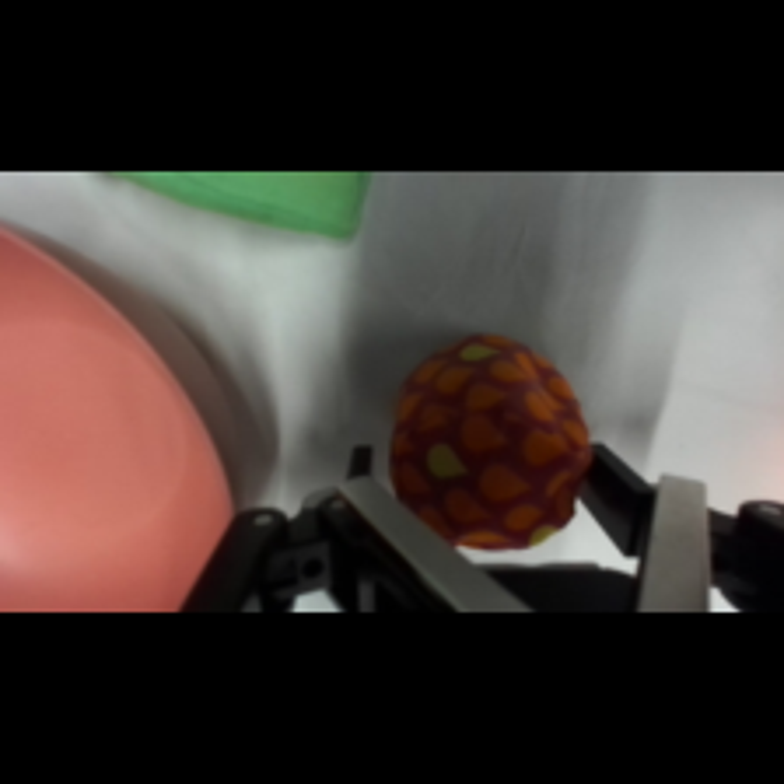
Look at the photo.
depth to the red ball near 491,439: 12 cm
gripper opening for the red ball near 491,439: 6 cm
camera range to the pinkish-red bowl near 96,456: 17 cm
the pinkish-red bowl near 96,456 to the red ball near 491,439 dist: 16 cm
